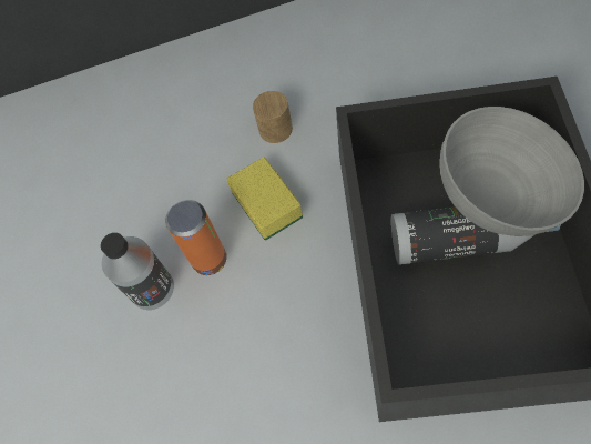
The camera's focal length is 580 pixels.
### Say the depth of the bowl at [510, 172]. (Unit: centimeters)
77.8 centimeters

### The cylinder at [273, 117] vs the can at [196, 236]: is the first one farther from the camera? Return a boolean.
true

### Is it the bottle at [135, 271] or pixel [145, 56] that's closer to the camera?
the bottle at [135, 271]

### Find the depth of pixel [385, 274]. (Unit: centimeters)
80.9 centimeters

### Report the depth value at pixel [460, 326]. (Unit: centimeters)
76.4 centimeters

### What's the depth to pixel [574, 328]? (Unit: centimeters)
74.8 centimeters

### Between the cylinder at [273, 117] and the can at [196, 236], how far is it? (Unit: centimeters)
24.8 centimeters

